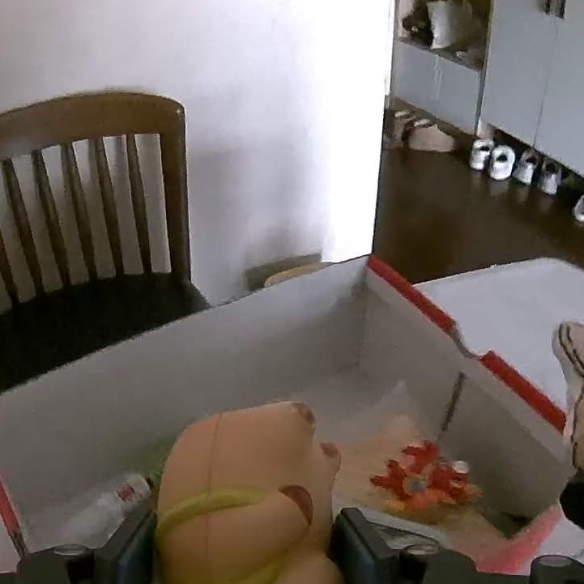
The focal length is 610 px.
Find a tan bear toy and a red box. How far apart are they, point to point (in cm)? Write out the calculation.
Tan bear toy: pixel (253, 526), depth: about 13.2 cm
Red box: pixel (423, 315), depth: about 37.8 cm
Offset in the image plane: about 13.5 cm
Depth offset = 37.8 - 13.2 = 24.6 cm
Straight-line distance = sqrt(offset in the image plane^2 + depth offset^2) = sqrt(13.5^2 + 24.6^2) = 28.1 cm
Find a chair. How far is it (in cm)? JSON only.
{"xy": [66, 226], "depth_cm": 104.9}
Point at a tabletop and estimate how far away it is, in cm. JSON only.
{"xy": [512, 279], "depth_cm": 56.2}
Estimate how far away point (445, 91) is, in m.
2.42
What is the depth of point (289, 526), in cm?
13.3
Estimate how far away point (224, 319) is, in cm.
37.3
